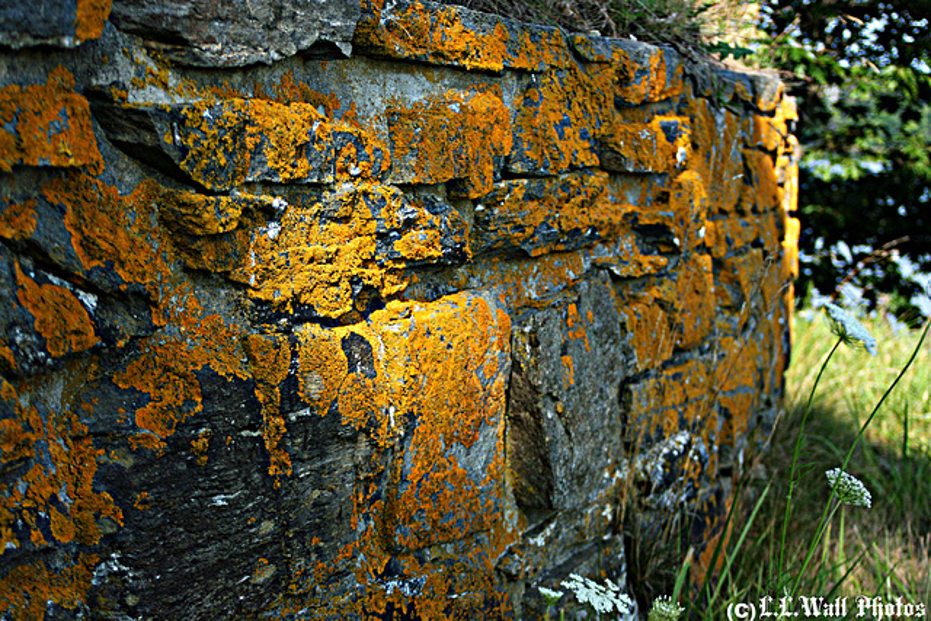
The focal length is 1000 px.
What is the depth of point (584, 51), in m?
1.605
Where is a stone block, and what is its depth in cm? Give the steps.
Location: (349, 249)
Endpoints: (230, 275), (463, 223)
Apparent span = sqrt((463 - 230)^2 + (275 - 223)^2) = 239 px
Physical span: about 30.0 cm
Depth = focal length * physical span / apparent span = 1000 * 30.0 / 239 = 125.5 cm
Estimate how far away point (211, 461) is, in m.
1.157
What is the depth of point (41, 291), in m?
1.048
